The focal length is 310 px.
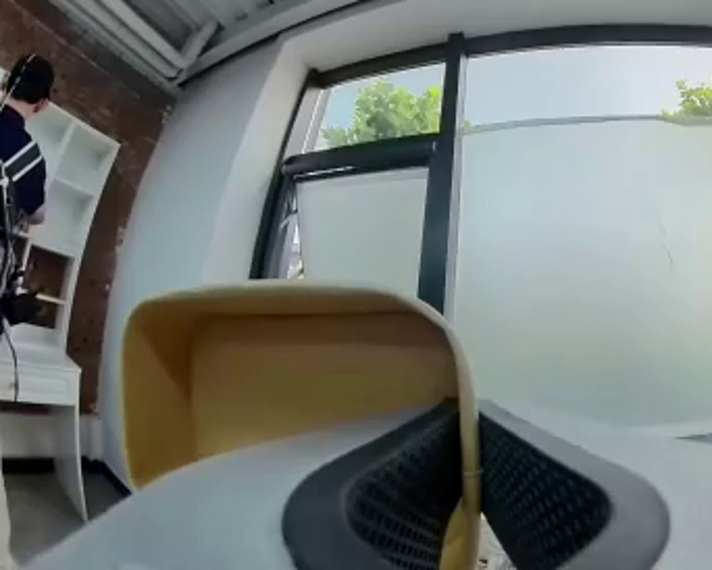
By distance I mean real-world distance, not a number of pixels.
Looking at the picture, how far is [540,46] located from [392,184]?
3.373ft

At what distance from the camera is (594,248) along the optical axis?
87.1 centimetres

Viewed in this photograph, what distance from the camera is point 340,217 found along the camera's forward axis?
1.565 meters

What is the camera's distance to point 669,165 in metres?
0.725

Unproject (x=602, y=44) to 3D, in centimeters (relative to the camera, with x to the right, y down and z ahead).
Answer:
(108.9, -116.2, 91.2)

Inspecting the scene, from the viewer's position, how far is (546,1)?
0.899m

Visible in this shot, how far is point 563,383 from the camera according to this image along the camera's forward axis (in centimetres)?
87.0

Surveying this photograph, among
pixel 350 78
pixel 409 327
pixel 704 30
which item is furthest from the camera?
pixel 350 78

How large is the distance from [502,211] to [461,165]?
27.9cm

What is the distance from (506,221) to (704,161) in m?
0.861

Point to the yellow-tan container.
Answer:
[275,371]

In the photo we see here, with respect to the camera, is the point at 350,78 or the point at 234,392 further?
the point at 350,78

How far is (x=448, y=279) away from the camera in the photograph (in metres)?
1.078

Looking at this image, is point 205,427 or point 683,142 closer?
point 205,427

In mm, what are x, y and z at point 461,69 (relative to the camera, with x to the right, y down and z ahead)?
(438, -1025, 1221)

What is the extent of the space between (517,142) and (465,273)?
1.993ft

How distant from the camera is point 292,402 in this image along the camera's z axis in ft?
0.504

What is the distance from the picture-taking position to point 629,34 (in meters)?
0.812
